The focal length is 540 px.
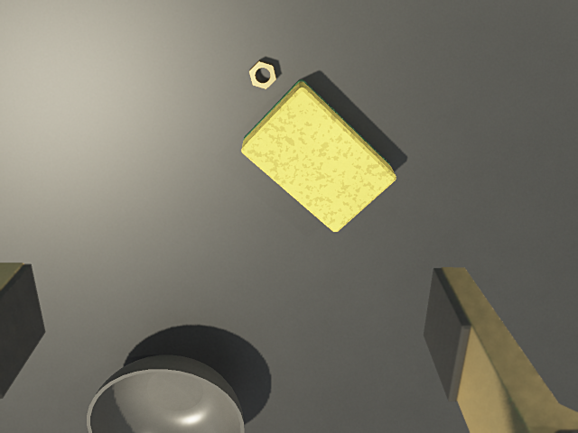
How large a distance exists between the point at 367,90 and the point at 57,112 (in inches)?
8.51

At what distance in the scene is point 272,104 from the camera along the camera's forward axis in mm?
377

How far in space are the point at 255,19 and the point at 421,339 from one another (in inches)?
11.77

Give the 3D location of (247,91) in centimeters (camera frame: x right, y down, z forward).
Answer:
(-2.9, -8.6, 37.3)

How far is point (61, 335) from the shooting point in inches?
18.34

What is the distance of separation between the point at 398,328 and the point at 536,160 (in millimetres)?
178

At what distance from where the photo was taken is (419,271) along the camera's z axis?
0.44 metres

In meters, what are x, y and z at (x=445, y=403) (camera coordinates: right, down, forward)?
(0.147, 0.176, 0.508)

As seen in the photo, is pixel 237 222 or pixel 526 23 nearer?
pixel 526 23

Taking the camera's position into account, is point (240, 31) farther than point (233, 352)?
No

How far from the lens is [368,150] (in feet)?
1.20

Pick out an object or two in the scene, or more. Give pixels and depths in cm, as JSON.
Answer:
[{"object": "nut", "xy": [259, 82], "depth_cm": 36.3}, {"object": "sponge", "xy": [317, 157], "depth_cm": 36.7}, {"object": "bowl", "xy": [165, 400], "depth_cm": 49.6}]

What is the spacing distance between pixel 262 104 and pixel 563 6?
0.21m

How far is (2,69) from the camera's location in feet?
1.20

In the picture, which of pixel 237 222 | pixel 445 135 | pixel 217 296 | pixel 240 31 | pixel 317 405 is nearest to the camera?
pixel 240 31

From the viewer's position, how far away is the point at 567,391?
50.3cm

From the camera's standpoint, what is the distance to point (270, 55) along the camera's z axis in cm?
36.3

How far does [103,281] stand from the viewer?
442 mm
